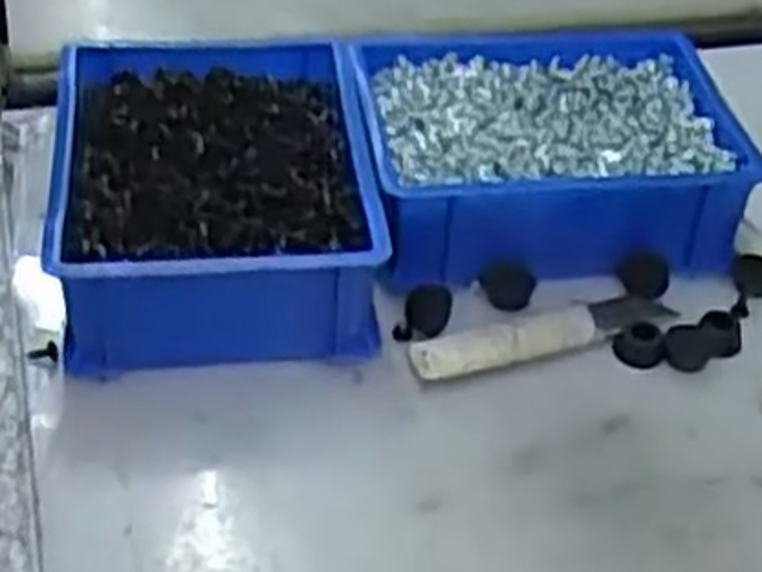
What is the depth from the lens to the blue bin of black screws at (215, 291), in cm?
62.6
